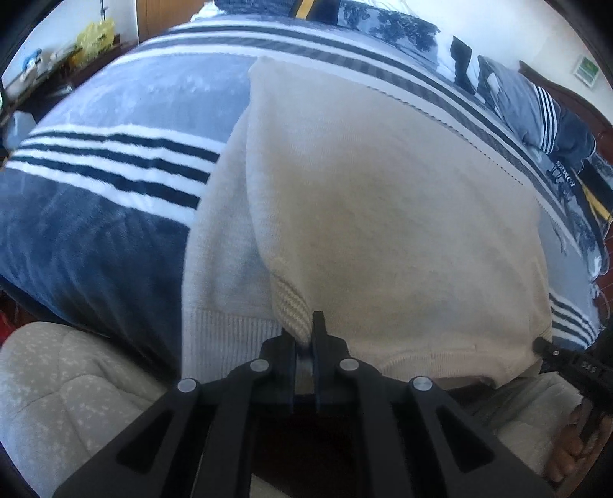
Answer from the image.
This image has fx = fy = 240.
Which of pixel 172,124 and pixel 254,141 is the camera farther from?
pixel 172,124

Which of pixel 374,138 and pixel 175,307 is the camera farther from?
pixel 374,138

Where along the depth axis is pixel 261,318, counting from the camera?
roughly 12.6 cm

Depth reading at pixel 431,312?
roughly 14.5 cm

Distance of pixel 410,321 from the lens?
roughly 14.0 cm

